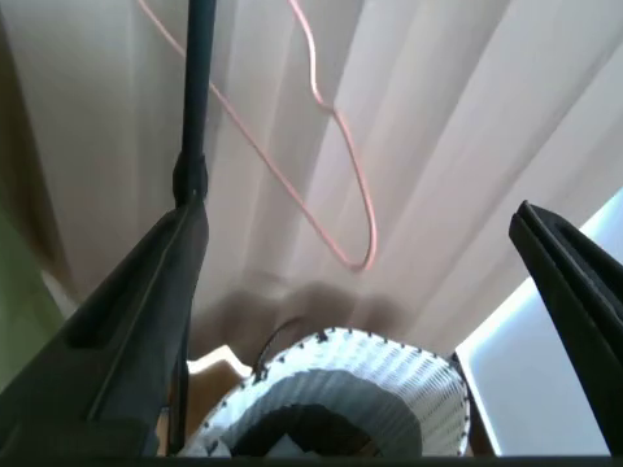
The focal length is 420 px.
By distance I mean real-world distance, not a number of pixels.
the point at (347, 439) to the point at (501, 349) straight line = 0.48 m.
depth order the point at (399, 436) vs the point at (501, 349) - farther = The point at (501, 349).
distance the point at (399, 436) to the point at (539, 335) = 0.42 m.
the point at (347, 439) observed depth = 1.00 m.
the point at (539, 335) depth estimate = 0.98 m.
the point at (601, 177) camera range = 0.74 m.
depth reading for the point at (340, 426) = 1.00 m.
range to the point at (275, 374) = 0.74 m.
